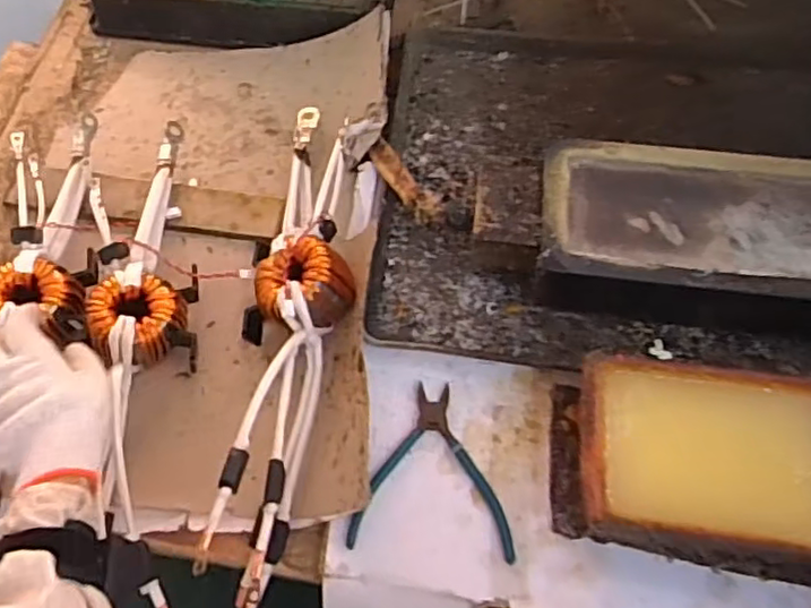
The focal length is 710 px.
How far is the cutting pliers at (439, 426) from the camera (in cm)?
57.8
